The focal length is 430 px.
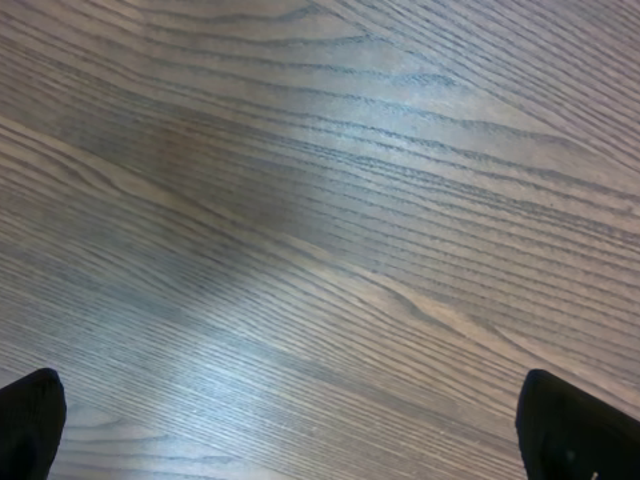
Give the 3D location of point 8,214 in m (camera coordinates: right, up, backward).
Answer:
(-0.182, 0.015, -0.237)

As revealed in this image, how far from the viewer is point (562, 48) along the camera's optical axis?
251 mm

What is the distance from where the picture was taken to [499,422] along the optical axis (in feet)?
1.042

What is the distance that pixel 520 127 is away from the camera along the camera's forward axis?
26.1 cm

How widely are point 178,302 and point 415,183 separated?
0.531ft

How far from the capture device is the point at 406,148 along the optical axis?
0.256 meters

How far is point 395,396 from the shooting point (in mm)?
302

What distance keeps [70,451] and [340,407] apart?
19.1 centimetres

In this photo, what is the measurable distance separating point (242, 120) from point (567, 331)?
0.829ft

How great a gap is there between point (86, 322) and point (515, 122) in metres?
0.286

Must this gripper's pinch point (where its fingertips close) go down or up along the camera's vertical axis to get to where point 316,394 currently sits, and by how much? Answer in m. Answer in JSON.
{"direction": "down", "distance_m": 0.071}

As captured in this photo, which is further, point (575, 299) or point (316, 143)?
point (575, 299)

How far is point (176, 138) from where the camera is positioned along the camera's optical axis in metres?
0.238

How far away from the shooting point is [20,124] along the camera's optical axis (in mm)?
226

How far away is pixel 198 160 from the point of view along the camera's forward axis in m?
0.243

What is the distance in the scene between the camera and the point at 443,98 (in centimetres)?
25.1

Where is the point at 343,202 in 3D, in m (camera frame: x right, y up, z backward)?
(0.013, 0.023, -0.260)

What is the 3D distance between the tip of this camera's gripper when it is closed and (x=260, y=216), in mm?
171

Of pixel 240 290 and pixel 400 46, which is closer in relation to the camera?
pixel 400 46

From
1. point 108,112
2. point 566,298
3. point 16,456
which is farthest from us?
point 566,298

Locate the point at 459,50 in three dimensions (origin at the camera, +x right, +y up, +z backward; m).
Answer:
(0.076, 0.105, -0.245)

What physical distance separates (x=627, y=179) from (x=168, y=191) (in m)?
0.276

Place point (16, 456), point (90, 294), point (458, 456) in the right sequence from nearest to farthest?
point (16, 456) < point (90, 294) < point (458, 456)

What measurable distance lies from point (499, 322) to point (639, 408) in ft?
0.435

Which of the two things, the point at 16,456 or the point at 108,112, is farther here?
the point at 108,112

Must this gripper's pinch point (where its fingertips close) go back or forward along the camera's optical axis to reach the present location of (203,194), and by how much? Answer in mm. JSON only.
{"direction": "forward", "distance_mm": 154}

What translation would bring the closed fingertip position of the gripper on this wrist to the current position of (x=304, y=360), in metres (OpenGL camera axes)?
(-0.001, -0.046, -0.191)
